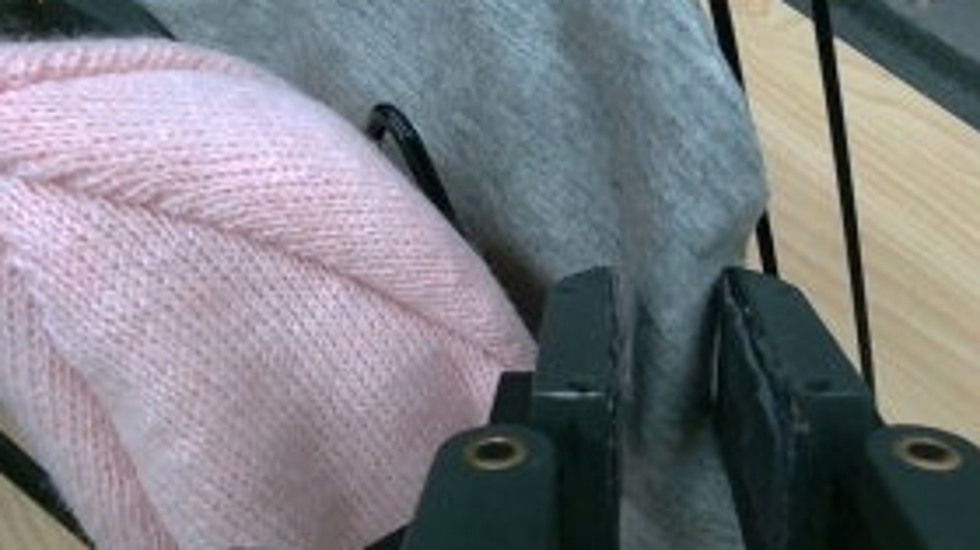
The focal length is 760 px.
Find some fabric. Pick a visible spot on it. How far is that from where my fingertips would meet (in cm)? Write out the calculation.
Where the fingertips would meet: at (664, 327), depth ≈ 11.2 cm
Fabric: at (232, 324), depth ≈ 9.1 cm
Forward = object depth − fingertip depth = 9.1 − 11.2 = -2.1 cm
Right of the fingertips ≈ -5.4 cm
Down from the fingertips ≈ -0.2 cm
Straight-line distance = √(forward² + right² + down²) = √((-2.1)² + (-5.4)² + (-0.2)²) = 5.8 cm
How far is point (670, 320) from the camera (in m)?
0.103
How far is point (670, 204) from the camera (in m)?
0.097
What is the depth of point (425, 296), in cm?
10.3
